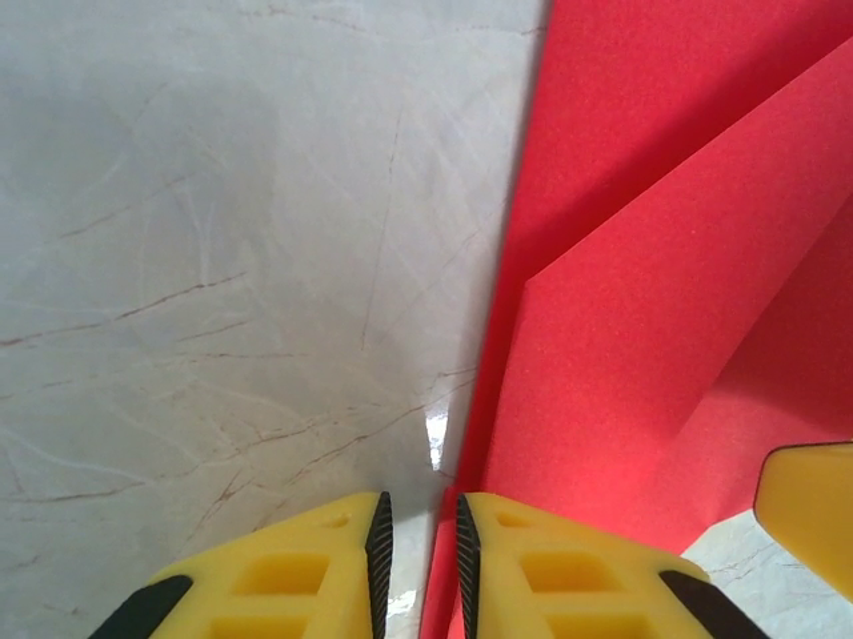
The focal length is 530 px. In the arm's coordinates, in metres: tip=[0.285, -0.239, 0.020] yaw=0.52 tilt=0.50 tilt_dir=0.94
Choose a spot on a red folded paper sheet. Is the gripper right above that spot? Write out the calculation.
Red folded paper sheet: pixel (640, 306)
Spot straight below the gripper: (413, 507)
Gap right in the image ≈ 0.049 m
Gap up in the image ≈ 0.033 m
Image right, in the arm's axes = (cos(yaw), sin(yaw)) = (cos(0.52), sin(0.52)) = (0.868, 0.497)
Image up, in the arm's axes = (-sin(yaw), cos(yaw)) = (-0.497, 0.868)
Move = gap right × image right + gap up × image up = 0.049 × (0.868, 0.497) + 0.033 × (-0.497, 0.868) = (0.026, 0.053) m
Goal = tip + move = (0.285, -0.239) + (0.026, 0.053) = (0.311, -0.186) m
Distance to move = √(0.026² + 0.053²) = 0.059 m
Lined up (within 0.02 m)? 0.059 ≥ 0.02, so no
